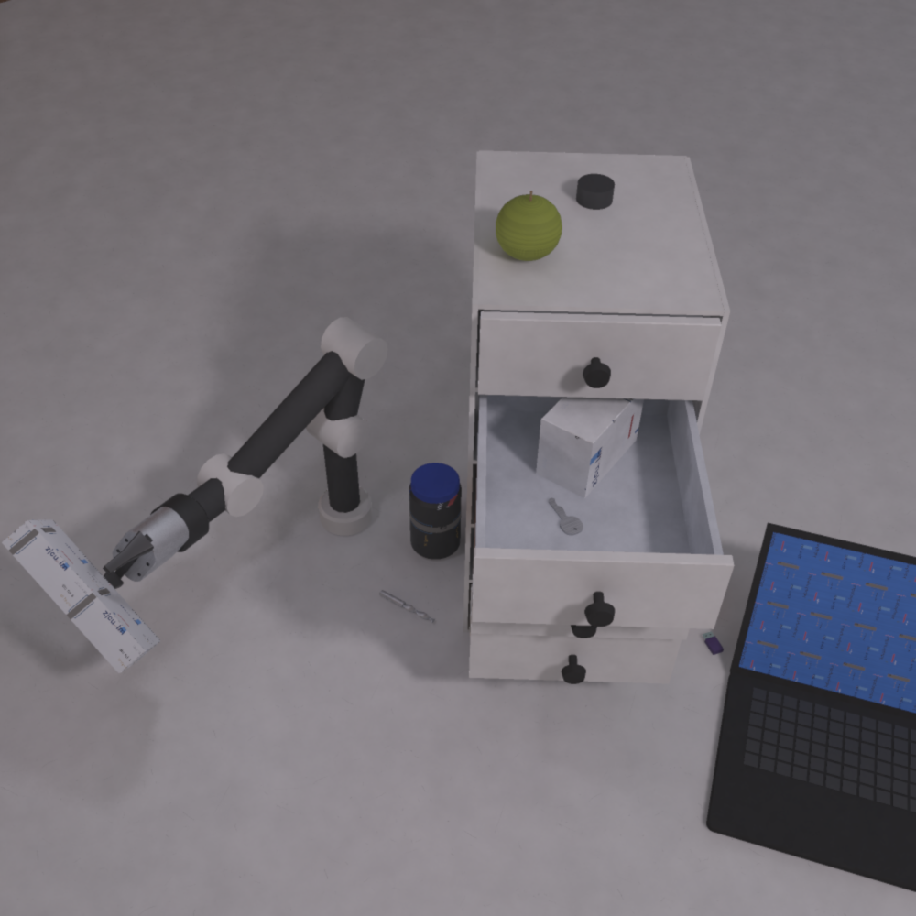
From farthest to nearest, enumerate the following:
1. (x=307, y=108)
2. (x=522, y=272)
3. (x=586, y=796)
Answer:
(x=307, y=108) → (x=586, y=796) → (x=522, y=272)

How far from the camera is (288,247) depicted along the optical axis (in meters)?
2.00

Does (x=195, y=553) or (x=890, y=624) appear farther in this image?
(x=195, y=553)

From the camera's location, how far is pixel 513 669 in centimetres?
116.7

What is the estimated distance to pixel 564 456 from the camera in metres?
1.07

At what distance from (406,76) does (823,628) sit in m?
1.81

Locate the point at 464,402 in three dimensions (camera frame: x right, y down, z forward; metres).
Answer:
(0.011, -0.091, 1.688)

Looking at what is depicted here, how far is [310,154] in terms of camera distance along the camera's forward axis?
2261 mm

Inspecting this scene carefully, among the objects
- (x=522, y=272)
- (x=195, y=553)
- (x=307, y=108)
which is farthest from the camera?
(x=307, y=108)

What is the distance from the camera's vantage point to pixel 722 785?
3.939ft

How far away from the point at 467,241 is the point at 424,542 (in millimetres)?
816

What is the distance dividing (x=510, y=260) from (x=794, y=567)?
54.9 centimetres

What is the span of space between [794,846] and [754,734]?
14.1cm

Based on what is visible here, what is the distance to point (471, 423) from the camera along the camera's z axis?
109.4 centimetres

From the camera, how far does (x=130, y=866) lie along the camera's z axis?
3.728 ft

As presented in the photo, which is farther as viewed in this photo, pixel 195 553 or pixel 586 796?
pixel 195 553

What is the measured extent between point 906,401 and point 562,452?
904mm

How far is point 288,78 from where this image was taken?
252.5 centimetres

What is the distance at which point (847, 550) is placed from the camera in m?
1.25

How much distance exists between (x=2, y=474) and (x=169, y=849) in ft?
2.27

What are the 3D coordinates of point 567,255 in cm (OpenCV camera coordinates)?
(11.2, -20.7, 104.5)

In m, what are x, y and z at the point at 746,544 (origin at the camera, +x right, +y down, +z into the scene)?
(0.416, 0.125, 1.479)

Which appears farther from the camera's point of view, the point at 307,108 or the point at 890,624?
the point at 307,108
